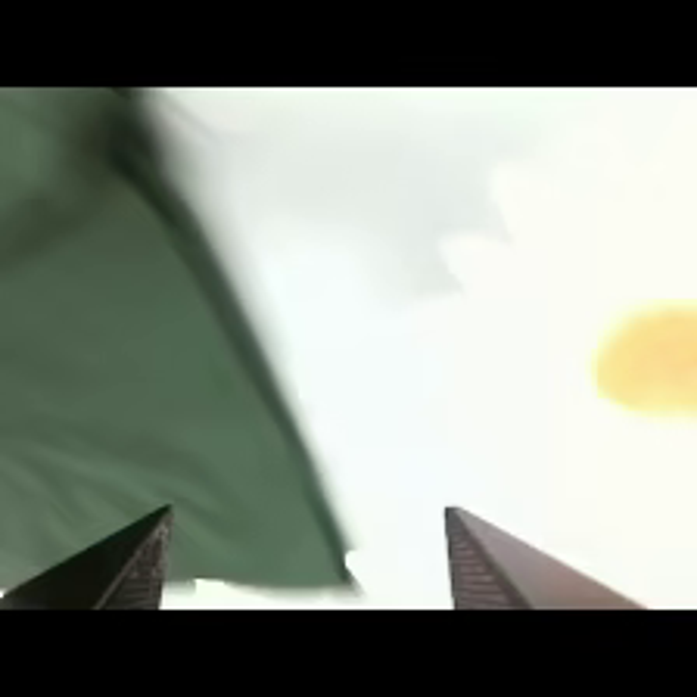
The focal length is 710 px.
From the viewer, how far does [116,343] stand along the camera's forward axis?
282 millimetres

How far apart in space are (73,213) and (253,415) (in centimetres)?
9.9

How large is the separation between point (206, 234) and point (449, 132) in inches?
3.45

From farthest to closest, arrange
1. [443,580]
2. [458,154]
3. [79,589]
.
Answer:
1. [443,580]
2. [458,154]
3. [79,589]

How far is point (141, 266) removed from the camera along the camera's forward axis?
0.26 meters

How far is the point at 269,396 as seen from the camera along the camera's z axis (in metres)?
0.26

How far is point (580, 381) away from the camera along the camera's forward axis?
8.21 inches

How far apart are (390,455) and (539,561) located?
0.10m

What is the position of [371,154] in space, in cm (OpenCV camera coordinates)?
(2.0, -6.6, 20.2)

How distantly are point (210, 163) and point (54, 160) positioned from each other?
2.55 inches

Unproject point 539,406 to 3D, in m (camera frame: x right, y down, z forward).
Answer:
(0.072, 0.006, 0.218)

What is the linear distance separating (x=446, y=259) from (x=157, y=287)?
0.11m

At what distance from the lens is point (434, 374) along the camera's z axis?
0.23 m

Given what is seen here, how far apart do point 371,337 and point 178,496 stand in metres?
0.13

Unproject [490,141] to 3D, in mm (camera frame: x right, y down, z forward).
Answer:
(49, -64, 187)

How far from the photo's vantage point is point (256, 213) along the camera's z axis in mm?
226

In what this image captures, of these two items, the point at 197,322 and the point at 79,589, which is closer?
the point at 79,589

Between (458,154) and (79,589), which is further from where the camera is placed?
(458,154)

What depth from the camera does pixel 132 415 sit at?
11.76 inches

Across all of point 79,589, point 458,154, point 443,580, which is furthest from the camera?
point 443,580

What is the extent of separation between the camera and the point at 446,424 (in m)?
0.23

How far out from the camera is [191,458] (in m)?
0.30

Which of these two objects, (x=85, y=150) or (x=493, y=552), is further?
(x=85, y=150)
